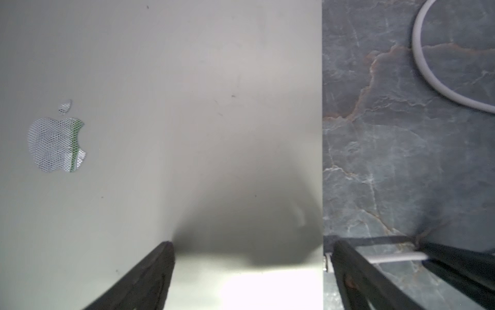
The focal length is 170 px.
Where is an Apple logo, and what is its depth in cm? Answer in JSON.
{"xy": [55, 150], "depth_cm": 9.5}
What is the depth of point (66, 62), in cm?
9.5
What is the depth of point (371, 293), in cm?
6.6
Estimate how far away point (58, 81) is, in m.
0.095
